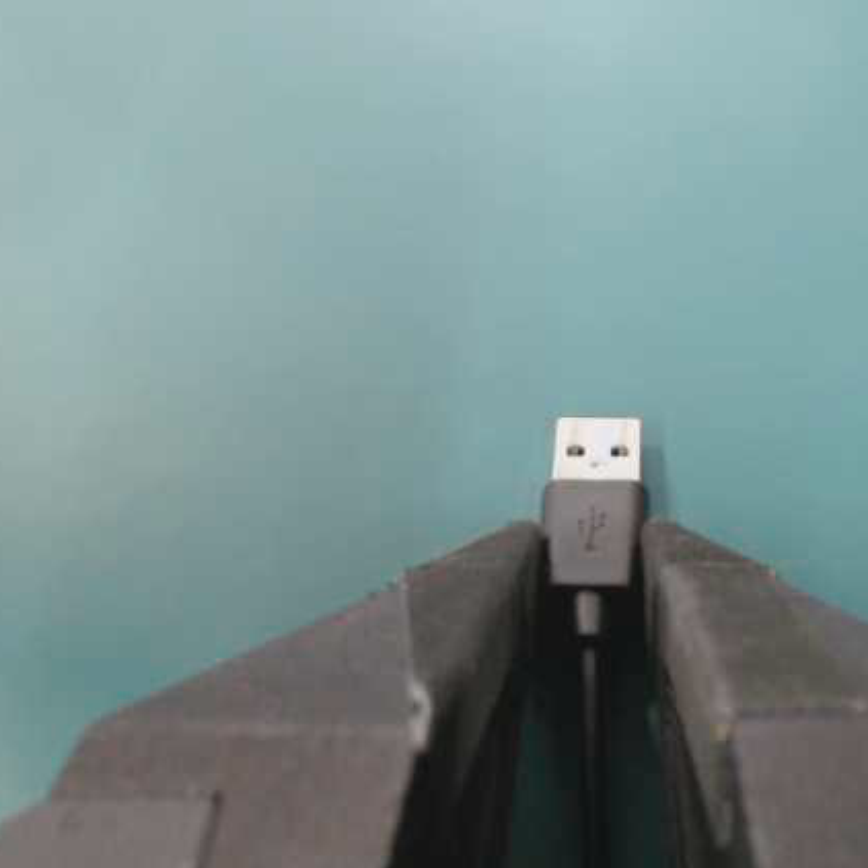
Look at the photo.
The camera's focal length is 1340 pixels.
The photo places the USB at a depth of 7 inches.
